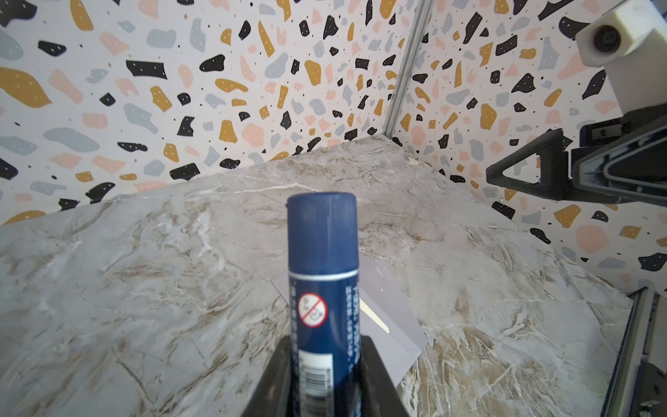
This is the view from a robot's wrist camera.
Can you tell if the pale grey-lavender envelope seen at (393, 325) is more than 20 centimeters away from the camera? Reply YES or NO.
YES.

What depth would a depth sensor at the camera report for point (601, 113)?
47.0 centimeters.

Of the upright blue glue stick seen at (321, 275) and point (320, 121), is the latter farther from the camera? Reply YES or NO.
YES.

